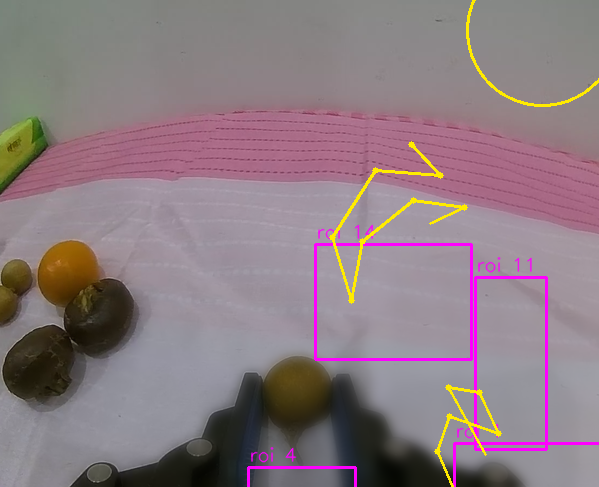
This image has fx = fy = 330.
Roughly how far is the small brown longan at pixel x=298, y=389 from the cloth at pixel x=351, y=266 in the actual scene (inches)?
3.2 in

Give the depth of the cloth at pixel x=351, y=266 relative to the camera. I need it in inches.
6.7 in

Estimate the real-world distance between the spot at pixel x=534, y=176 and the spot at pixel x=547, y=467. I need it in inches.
10.3 in

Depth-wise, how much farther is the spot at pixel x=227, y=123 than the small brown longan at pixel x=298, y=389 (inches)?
9.0 in

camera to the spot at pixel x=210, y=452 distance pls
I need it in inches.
2.7 in

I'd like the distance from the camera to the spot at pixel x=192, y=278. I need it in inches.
6.6 in

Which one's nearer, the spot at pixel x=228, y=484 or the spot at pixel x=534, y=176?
The spot at pixel x=228, y=484

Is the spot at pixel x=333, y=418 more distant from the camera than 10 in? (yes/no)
No

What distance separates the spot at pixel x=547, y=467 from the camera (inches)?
3.3 in

